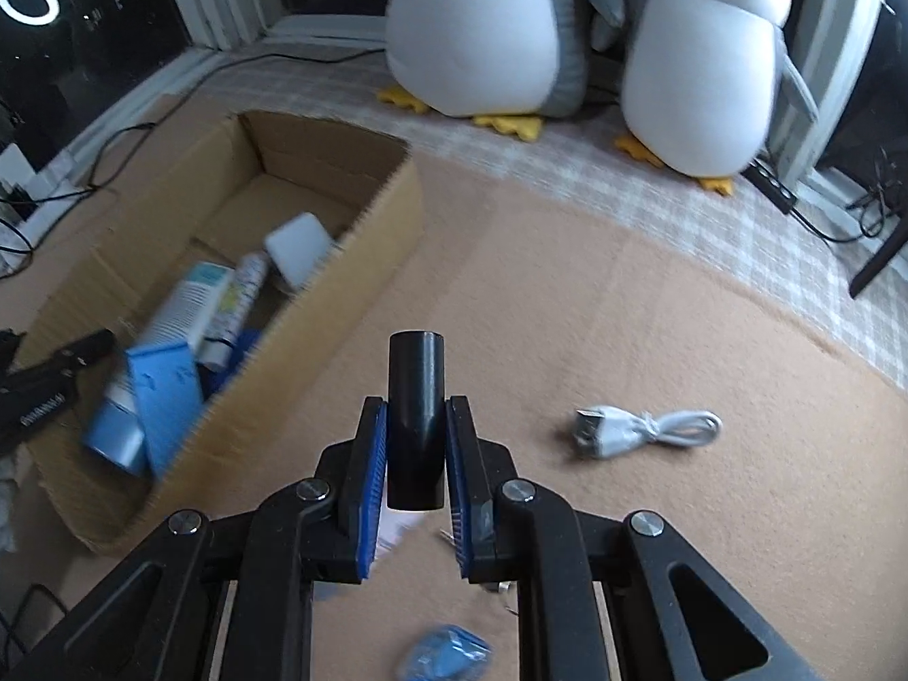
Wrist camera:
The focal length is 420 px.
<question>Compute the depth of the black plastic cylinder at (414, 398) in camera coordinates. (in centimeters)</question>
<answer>10.9</answer>
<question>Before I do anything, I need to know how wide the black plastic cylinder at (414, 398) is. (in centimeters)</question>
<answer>1.5</answer>
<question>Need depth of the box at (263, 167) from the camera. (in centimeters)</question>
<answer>31.2</answer>
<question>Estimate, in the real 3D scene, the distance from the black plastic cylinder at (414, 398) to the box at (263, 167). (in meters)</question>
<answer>0.271</answer>
